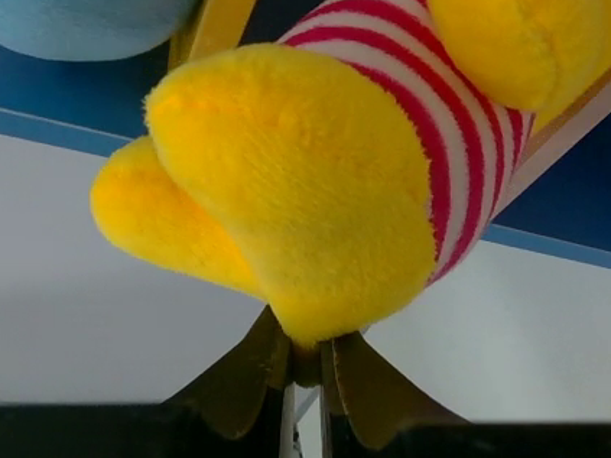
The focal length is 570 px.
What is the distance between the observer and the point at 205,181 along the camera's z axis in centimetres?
8.8

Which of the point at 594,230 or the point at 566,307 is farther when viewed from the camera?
the point at 566,307

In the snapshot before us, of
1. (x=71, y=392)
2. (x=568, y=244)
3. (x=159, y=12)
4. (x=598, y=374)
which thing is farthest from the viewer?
(x=71, y=392)

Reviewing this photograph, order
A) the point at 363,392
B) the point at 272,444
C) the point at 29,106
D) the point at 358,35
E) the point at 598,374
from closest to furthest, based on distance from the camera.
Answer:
the point at 272,444
the point at 363,392
the point at 358,35
the point at 29,106
the point at 598,374

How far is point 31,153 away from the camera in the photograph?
0.42 metres

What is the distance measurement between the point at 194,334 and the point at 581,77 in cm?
53.4

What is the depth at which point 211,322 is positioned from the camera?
59.0 centimetres

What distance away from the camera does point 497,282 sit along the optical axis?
1.380 feet

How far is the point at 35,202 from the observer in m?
0.45

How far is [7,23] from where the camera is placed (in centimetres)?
14.0

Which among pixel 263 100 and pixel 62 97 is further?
pixel 62 97

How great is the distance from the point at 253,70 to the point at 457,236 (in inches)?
1.99

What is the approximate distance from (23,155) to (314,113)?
1.308 ft

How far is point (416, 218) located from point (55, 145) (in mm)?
142

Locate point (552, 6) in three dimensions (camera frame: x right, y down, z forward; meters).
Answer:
(0.045, -0.040, 0.102)

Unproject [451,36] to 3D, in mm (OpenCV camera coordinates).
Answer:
(28, -37, 108)

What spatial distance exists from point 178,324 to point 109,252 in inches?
4.83

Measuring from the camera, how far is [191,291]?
1.813ft

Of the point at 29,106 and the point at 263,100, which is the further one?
the point at 29,106

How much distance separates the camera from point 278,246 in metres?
0.09

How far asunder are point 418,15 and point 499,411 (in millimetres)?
349

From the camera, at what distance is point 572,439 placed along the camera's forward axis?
0.03m

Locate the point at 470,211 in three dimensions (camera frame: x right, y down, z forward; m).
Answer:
(0.032, -0.003, 0.110)
